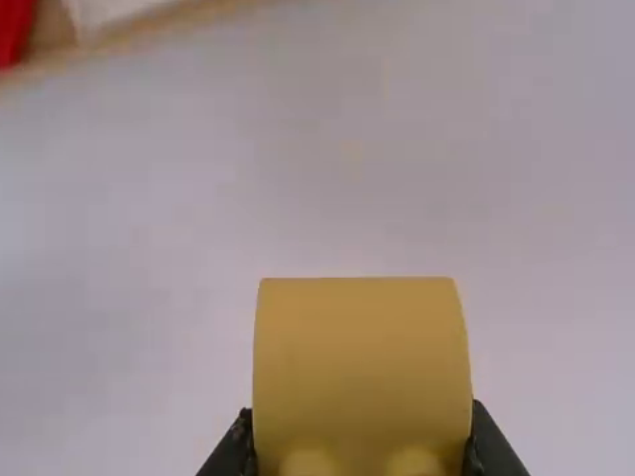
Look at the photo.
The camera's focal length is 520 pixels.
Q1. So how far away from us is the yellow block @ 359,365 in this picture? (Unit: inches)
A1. 3.1 inches

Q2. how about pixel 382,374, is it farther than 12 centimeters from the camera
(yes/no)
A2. No

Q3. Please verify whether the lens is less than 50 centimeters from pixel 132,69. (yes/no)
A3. Yes

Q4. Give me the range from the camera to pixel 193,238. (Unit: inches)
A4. 8.7 inches

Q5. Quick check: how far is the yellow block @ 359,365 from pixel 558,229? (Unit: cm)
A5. 18.0 centimeters

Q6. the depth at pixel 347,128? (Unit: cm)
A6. 21.2 centimeters

